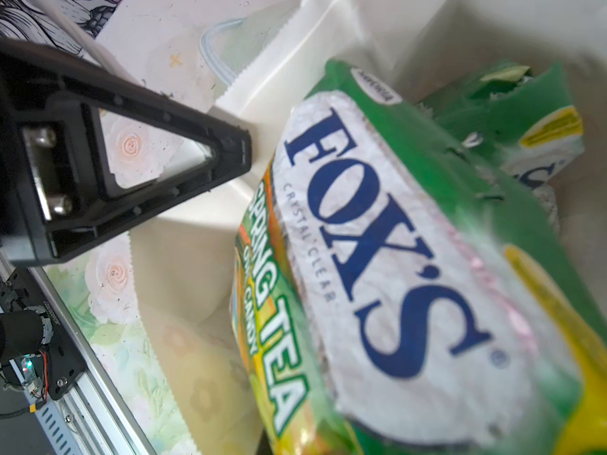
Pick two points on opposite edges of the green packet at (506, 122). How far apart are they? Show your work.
Real span ≈ 4.5 cm
Endpoints: (482, 70), (537, 185)
Span in pixels = √((537 - 482)² + (185 - 70)²) = 127 px
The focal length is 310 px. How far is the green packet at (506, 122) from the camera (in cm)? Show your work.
Depth = focal length × real span / span in pixels = 310 × 4.5 / 127 = 11.0 cm
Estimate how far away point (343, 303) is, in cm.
6.3
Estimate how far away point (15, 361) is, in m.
0.458
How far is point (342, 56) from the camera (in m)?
0.118
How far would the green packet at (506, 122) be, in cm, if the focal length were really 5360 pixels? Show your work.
Depth = focal length × real span / span in pixels = 5360 × 4.5 / 127 = 189.9 cm
